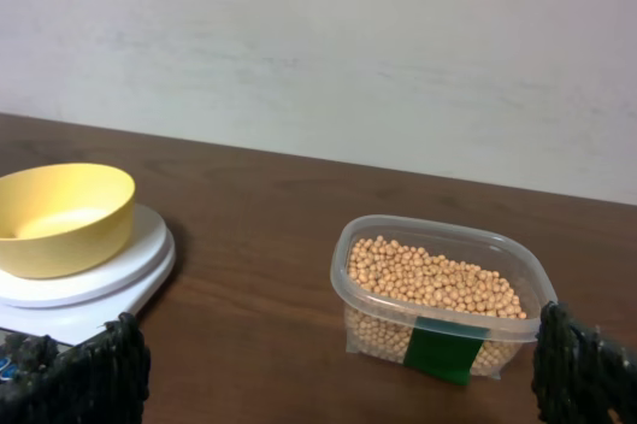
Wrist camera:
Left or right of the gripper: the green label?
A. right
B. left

A

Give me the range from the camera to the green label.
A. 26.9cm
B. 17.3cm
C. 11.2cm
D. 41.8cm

A

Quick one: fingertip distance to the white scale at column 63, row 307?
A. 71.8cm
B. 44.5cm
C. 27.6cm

C

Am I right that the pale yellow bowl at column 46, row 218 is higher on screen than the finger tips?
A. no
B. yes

B

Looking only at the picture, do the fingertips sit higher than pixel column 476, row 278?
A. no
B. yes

A

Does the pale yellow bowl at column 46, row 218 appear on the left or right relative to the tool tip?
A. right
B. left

B

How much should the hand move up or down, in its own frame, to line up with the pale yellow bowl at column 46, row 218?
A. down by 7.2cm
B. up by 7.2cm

A

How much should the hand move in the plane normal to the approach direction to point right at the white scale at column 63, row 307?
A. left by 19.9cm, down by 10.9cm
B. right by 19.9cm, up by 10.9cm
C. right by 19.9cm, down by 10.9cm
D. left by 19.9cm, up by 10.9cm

A

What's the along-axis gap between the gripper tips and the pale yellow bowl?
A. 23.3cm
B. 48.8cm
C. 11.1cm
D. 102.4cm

A

